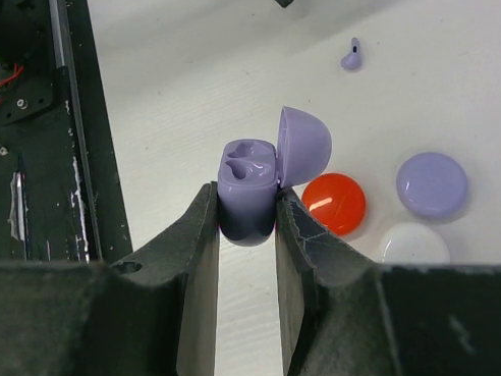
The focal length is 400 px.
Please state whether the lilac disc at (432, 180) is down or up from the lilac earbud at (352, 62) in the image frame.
down

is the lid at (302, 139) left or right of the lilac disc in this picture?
left

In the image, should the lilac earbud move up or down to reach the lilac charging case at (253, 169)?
down

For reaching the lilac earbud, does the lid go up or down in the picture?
up

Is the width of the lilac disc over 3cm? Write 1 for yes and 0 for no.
1

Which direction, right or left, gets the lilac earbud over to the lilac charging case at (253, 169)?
left

